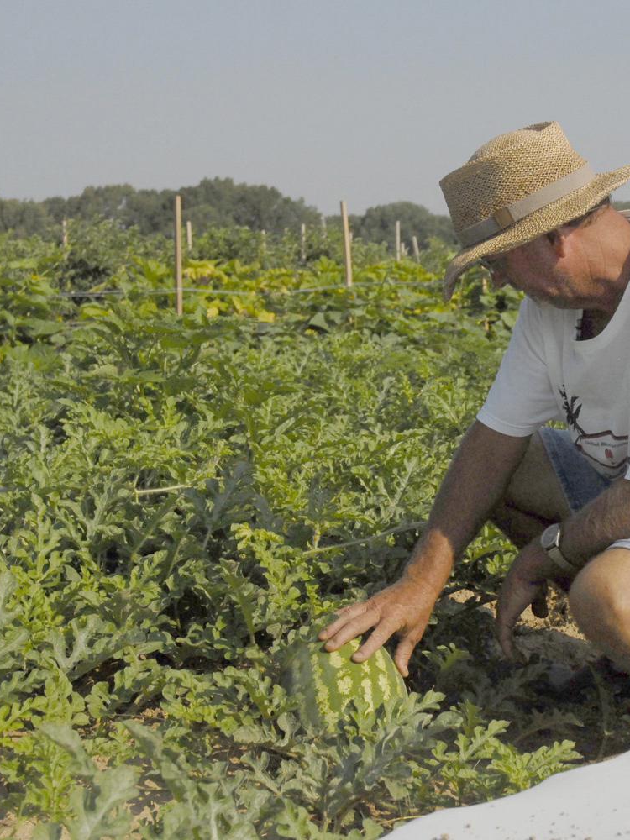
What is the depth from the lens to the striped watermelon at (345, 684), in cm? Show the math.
Edges: (284, 684), (404, 684)
True span parallel to the image plane: about 29.0 cm
Apparent span = 404 - 284 = 120 px
Focal length: about 1140 px
Depth = focal length * true span / apparent span = 1140 * 29.0 / 120 = 275.5 cm
